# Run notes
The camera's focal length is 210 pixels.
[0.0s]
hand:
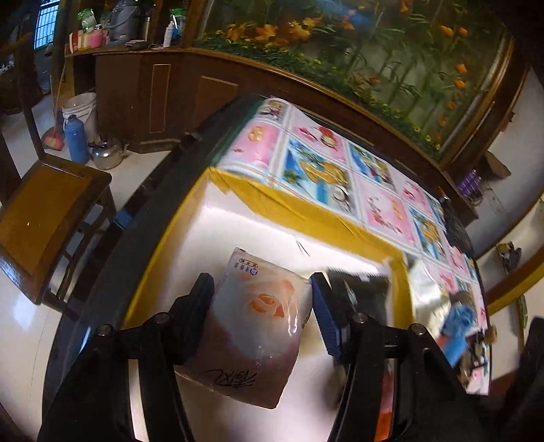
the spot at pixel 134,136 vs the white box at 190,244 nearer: the white box at 190,244
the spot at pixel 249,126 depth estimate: 0.317 metres
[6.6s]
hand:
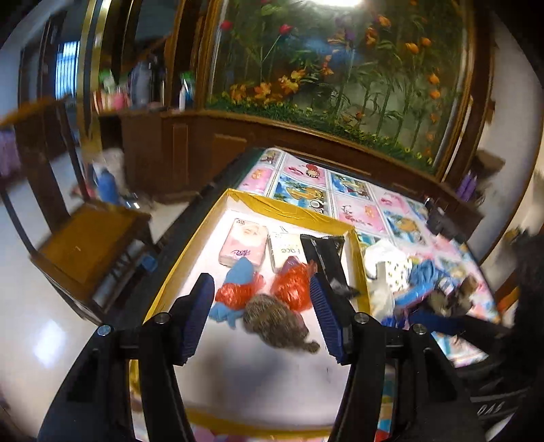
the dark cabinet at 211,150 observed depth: 1.383 metres
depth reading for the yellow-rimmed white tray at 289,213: 0.352 metres
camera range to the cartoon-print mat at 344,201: 0.505 metres
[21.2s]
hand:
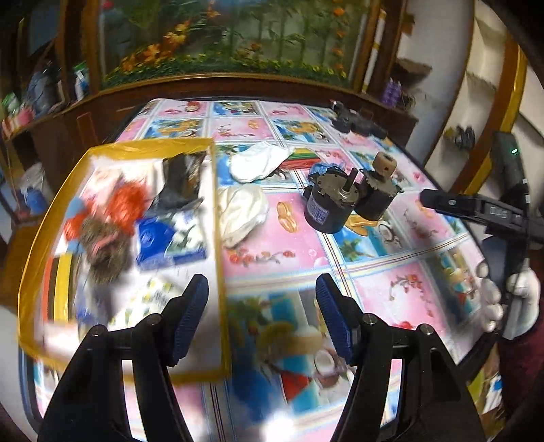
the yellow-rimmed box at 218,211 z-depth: 0.213 metres
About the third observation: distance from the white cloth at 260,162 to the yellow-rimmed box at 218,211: 0.131 metres
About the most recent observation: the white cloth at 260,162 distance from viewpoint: 0.308 metres
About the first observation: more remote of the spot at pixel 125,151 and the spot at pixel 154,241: the spot at pixel 125,151
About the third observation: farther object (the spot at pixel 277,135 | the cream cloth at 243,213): the spot at pixel 277,135
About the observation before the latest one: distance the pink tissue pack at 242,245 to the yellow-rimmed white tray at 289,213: 0.114 metres
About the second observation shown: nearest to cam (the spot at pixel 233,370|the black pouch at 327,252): the spot at pixel 233,370
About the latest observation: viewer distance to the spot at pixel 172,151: 0.303 metres
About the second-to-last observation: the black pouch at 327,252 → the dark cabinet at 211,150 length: 1.305 metres
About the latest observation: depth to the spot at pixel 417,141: 1.294 metres
